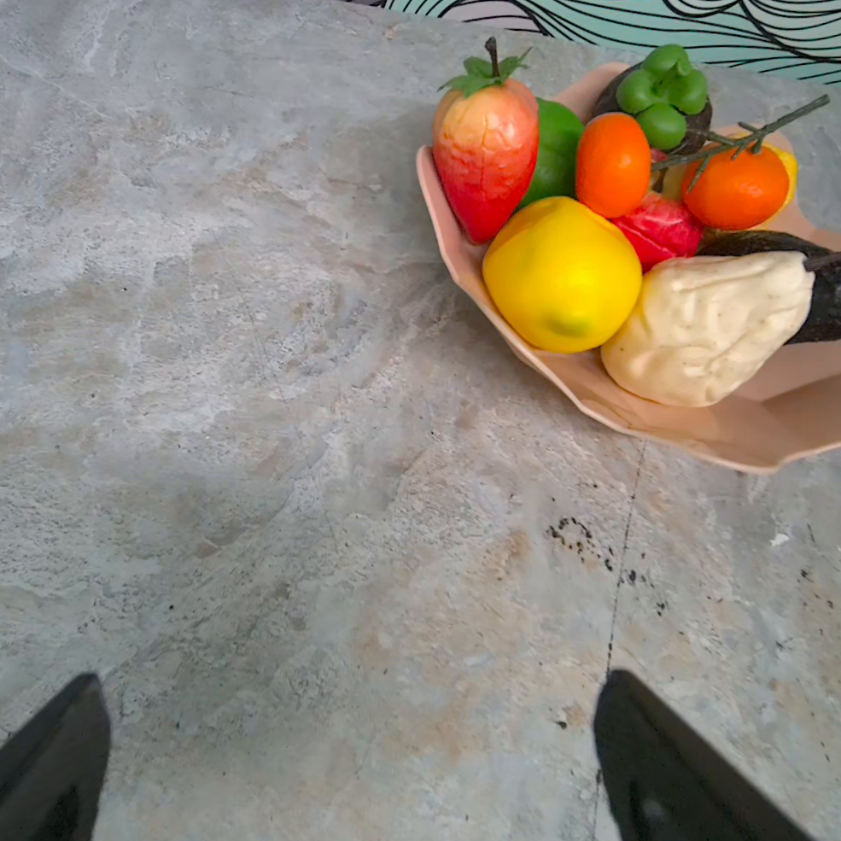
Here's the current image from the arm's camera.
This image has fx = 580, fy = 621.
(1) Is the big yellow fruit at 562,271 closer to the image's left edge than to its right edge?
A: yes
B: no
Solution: B
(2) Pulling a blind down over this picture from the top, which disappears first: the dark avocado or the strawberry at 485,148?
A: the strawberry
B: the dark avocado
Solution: A
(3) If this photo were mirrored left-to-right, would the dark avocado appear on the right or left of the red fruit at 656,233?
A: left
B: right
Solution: A
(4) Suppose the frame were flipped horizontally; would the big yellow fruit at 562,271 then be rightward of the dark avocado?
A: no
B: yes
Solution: B
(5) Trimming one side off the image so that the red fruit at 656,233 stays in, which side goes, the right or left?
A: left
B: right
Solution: A
